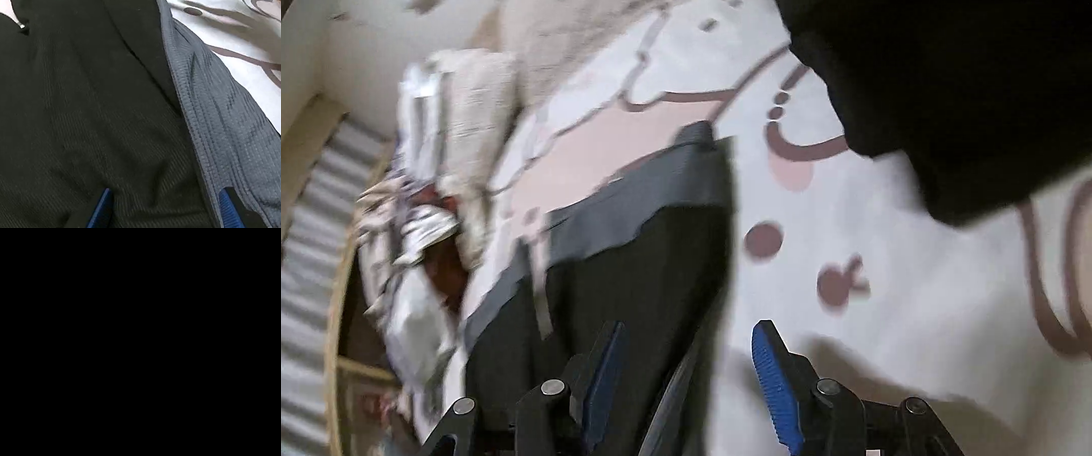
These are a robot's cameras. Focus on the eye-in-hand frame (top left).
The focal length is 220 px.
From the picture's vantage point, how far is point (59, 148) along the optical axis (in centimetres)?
12.3

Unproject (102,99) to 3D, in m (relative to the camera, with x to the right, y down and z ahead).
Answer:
(-0.026, -0.010, 0.148)

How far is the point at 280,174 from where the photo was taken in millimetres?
105

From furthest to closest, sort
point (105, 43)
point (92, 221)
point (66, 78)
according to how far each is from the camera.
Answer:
point (105, 43)
point (66, 78)
point (92, 221)

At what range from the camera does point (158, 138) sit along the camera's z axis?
13.3cm

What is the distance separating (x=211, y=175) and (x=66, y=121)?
0.093m

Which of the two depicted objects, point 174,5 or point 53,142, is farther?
point 174,5

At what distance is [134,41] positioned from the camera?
7.26 inches

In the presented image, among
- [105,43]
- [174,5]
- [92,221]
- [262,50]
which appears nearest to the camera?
[92,221]

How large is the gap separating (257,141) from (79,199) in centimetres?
10.9

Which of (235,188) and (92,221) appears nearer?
(92,221)

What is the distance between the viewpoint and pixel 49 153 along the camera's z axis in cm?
11.9

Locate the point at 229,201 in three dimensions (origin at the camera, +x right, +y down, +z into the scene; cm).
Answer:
(4.2, 4.1, 9.3)

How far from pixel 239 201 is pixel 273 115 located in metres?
0.104

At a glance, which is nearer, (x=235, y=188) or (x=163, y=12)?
(x=235, y=188)

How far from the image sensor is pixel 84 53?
175 mm

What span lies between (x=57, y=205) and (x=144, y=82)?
0.102m

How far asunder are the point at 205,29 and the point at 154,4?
2.51 inches

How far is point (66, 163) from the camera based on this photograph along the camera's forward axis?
0.386 feet

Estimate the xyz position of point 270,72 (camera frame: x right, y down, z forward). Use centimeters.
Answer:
(13.2, -4.5, 19.6)

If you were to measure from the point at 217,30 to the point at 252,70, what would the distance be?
6.9 cm

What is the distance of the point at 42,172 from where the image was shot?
0.112 meters

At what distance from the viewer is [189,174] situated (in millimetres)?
121
